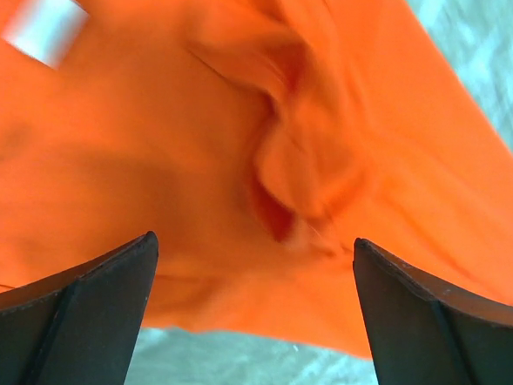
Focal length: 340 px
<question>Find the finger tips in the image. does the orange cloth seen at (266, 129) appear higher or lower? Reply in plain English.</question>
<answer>The orange cloth seen at (266, 129) is higher in the image.</answer>
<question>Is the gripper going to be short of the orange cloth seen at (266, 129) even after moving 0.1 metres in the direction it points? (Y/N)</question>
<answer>N.</answer>
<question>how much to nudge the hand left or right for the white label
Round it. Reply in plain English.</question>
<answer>Something like 0.08 metres left.</answer>
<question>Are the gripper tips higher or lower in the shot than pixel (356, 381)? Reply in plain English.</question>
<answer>In the shot, the gripper tips appear higher than pixel (356, 381).</answer>
